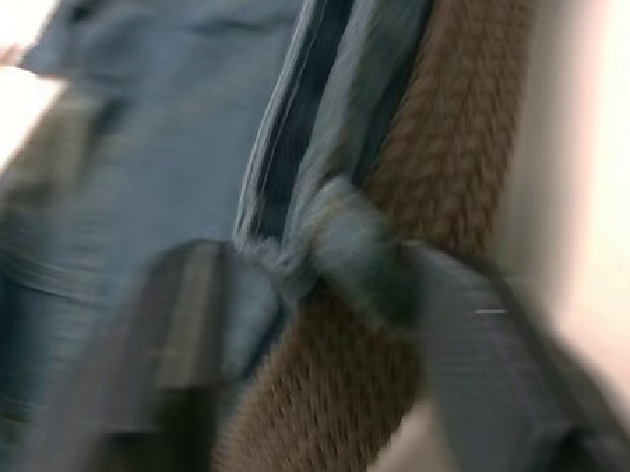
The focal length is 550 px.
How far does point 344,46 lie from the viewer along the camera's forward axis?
0.386ft

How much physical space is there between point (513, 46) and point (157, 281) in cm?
10.0

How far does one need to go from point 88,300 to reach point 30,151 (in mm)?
103

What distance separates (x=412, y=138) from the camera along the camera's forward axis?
111mm

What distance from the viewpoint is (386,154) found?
10.8 centimetres

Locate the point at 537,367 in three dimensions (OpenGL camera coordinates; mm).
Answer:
(26, -15, -65)

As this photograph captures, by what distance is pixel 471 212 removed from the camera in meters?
0.11

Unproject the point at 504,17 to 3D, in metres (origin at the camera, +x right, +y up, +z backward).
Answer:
(0.045, 0.052, -0.130)

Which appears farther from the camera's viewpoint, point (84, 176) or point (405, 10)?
point (84, 176)

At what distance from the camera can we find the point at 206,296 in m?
0.07

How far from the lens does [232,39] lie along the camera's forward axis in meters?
0.23

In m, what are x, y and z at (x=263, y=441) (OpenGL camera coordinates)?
(-0.011, -0.042, -0.110)

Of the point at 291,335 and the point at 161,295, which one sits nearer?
the point at 161,295

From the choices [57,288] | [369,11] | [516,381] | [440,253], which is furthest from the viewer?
[57,288]

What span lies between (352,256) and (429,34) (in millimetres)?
62

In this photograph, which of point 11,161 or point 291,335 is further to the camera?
point 11,161

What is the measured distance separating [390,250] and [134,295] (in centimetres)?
4.0

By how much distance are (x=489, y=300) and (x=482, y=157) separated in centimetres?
5.2

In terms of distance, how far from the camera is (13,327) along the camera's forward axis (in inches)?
10.17

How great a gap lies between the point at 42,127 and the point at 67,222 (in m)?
0.07

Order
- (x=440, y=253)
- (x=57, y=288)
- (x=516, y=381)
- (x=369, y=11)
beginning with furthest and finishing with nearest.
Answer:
(x=57, y=288), (x=369, y=11), (x=440, y=253), (x=516, y=381)

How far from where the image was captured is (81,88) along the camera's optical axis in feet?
1.01

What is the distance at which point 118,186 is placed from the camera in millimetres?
266
